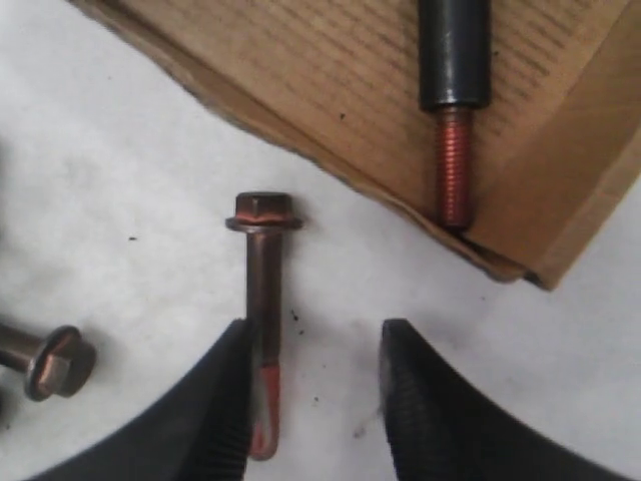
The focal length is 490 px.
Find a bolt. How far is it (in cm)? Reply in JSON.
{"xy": [261, 301], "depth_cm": 13.1}
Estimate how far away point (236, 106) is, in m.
0.107
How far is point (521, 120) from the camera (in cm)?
13.6
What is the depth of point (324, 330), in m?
0.142
